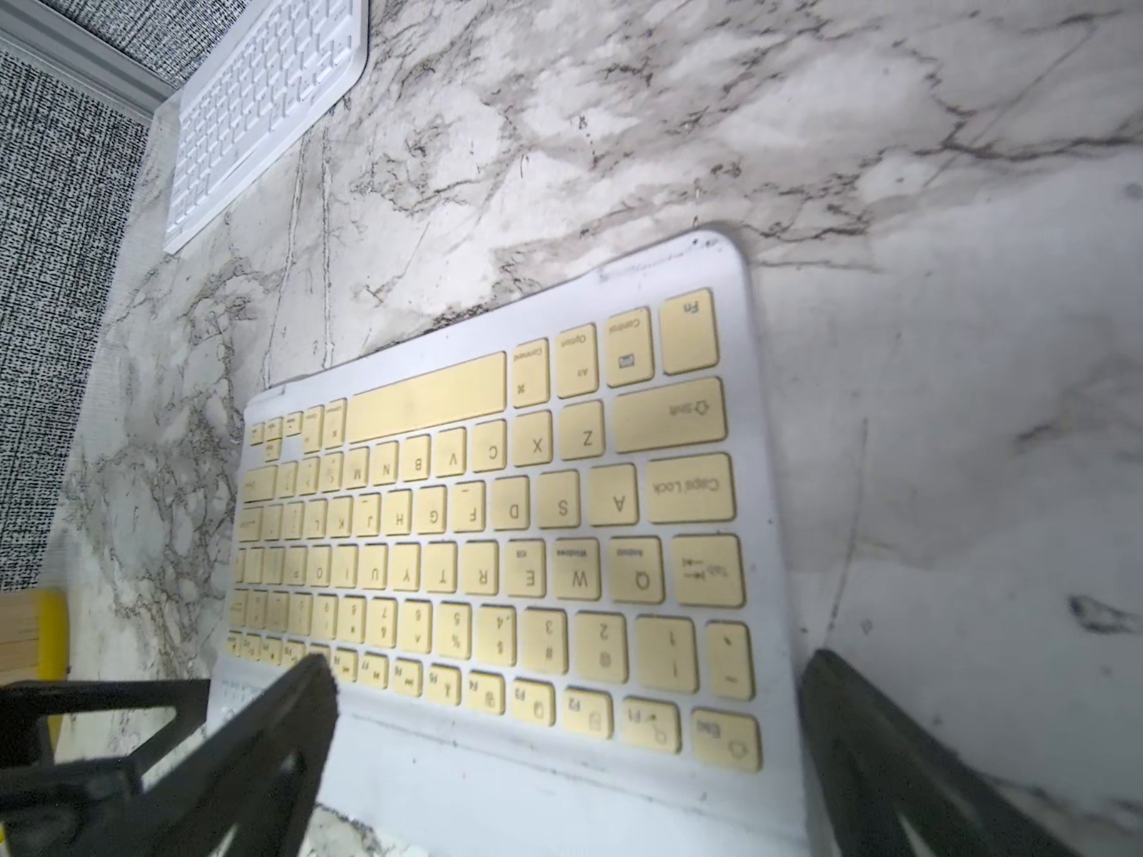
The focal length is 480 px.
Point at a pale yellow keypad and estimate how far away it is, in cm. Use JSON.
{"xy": [689, 313], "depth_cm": 12.0}
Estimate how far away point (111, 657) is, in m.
0.289
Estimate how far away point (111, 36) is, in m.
0.456
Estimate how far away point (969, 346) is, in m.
0.089
